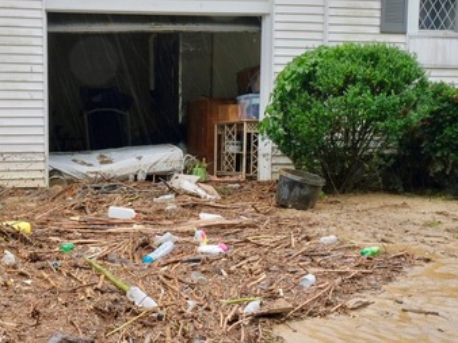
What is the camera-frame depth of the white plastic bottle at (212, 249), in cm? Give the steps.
Edges: (196, 250), (228, 248)
Actual span parallel to the image plane ~ 28.3 cm
Span in pixels = sqrt((228 - 196)**2 + (250 - 248)**2) = 32 px
Focal length ~ 790 px
Depth = focal length * actual span / span in pixels = 790 * 28.3 / 32 = 698.7 cm
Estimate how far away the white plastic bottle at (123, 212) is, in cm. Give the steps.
Edges: (107, 211), (136, 214)
Actual span parallel to the image plane ~ 32.9 cm
Span in pixels = sqrt((136 - 107)**2 + (214 - 211)**2) = 29 px
Depth = focal length * actual span / span in pixels = 790 * 32.9 / 29 = 896.2 cm
